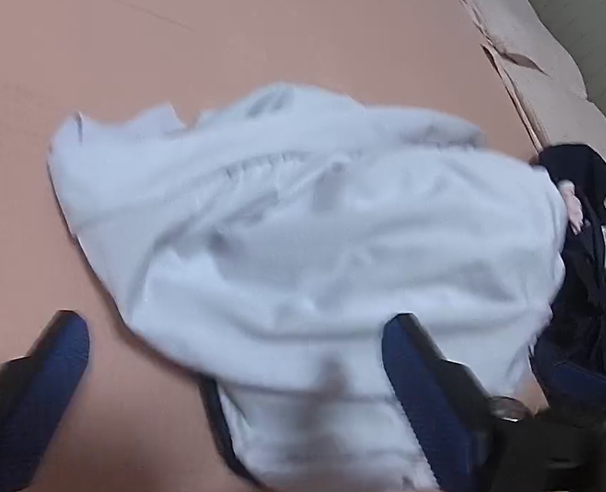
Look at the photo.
How far apart are the crumpled white garment @ (311, 223) and pixel (244, 311) in real space, point to point? I need it in millimeters. No need to be exact.

34

Which is more close to camera, pixel (90, 37) or the crumpled white garment @ (311, 223)?

crumpled white garment @ (311, 223)

How much distance separates the camera from pixel (96, 451)? I need it in millimeters. No need to be exact.

127

How far back from pixel (231, 223) is pixel (170, 117) along the optical axis? I need it in millimeters. No need to be exact.

61

Distance from camera to pixel (353, 211): does it exceed 300 millimetres? Answer yes or no.

no

Not the pixel distance, the real one: how far is pixel (353, 211) from pixel (90, 37)? I need it in millimeters. No need to be exact.

159

What distance is there between pixel (231, 223) and pixel (170, 117)? I need it in millimeters. No need to be exact.

91

